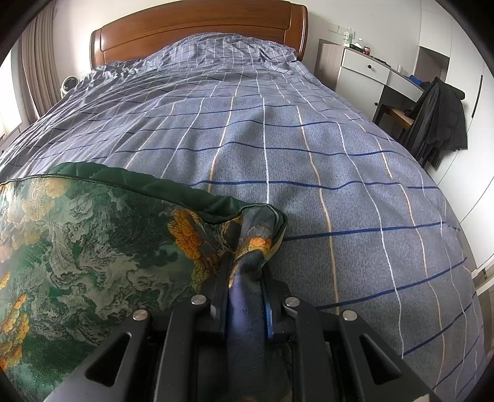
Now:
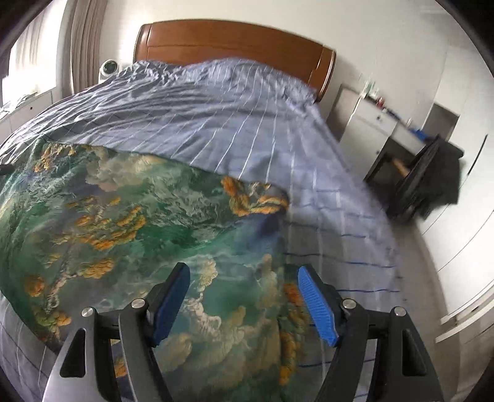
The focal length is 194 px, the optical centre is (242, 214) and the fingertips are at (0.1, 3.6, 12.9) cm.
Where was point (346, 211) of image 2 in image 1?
[405, 183]
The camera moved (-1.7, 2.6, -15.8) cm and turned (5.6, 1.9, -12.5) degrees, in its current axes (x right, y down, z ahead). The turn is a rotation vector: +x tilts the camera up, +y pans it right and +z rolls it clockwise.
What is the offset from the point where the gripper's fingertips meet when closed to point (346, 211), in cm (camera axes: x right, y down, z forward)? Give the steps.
Same point in image 1: (405, 183)
Lens distortion: too large to triangulate
Estimated depth ≈ 31.7 cm
Right of the camera ≈ 18.9 cm
Down from the camera ≈ -0.7 cm
From the fingertips = (right, down, depth) − fingertips = (18.9, -0.7, 31.7) − (0.1, 3.6, 12.9) = (18.8, -4.3, 18.8) cm
If I closed now, would that point be between the fingertips? no
